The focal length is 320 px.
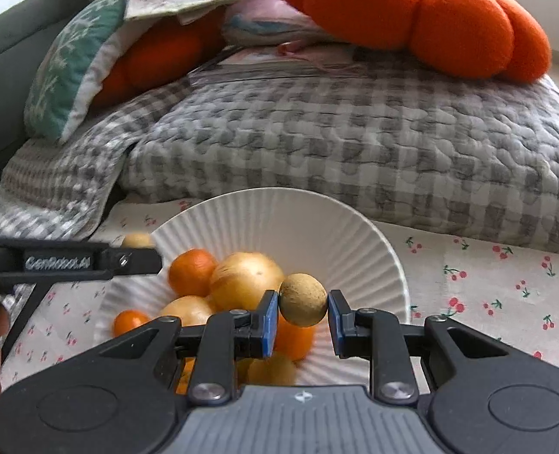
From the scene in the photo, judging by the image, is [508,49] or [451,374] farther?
[508,49]

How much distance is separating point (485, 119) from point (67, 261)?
302 millimetres

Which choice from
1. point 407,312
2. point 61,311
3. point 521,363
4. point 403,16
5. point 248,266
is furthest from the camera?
point 61,311

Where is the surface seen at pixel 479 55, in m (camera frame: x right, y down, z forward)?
(0.185, -0.163, 0.226)

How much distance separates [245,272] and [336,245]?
0.06 meters

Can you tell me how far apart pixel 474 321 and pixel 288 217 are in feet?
0.50

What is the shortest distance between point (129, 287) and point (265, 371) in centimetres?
13.2

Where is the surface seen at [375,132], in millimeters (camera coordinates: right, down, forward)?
(78, -77, 246)

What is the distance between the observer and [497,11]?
0.662 ft

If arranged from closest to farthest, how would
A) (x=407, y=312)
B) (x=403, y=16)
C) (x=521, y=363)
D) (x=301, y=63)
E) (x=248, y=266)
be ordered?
(x=521, y=363)
(x=407, y=312)
(x=248, y=266)
(x=403, y=16)
(x=301, y=63)

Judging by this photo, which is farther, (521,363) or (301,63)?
(301,63)

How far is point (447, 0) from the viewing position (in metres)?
0.21

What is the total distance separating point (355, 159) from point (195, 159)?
15.6 centimetres

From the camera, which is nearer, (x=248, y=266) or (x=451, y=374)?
(x=451, y=374)

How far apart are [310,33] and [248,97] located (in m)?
0.17

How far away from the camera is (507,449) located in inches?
1.29

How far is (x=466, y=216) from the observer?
0.21 m

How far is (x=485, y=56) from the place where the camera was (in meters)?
0.23

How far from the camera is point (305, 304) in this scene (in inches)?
5.19

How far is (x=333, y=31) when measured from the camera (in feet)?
0.94

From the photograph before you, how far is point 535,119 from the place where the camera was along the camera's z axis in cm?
20.7

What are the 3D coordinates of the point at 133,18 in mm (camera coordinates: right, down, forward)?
(-223, -306, 366)

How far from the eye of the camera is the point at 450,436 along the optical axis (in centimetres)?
4.0
